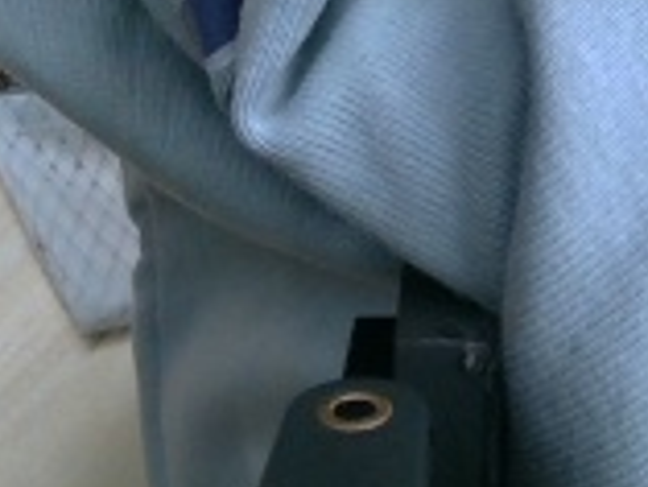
(1) Depth estimate for the surface at 96,323, please.
Solution: Maybe 22.9 cm.
(2) Depth estimate for the surface at 542,51, please.
Solution: Maybe 7.7 cm.
(3) Depth estimate for the ribbed cloth @ 592,134, please.
Solution: Maybe 7.5 cm.
(4) Depth estimate for the surface at 377,410, please.
Solution: Maybe 7.4 cm.
